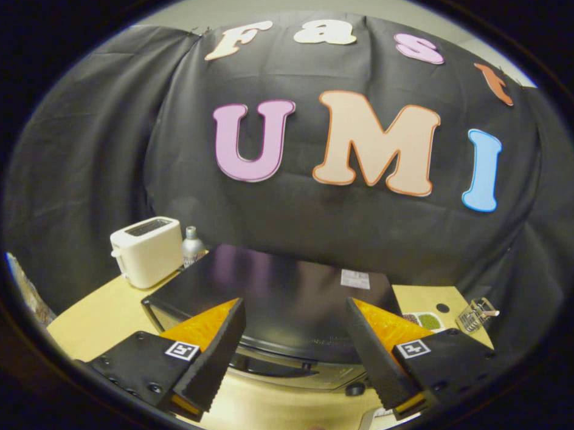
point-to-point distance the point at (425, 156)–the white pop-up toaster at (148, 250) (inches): 31.9
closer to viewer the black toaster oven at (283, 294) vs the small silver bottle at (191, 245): black toaster oven
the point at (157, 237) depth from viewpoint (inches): 17.6
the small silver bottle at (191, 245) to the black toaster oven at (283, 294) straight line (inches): 11.7
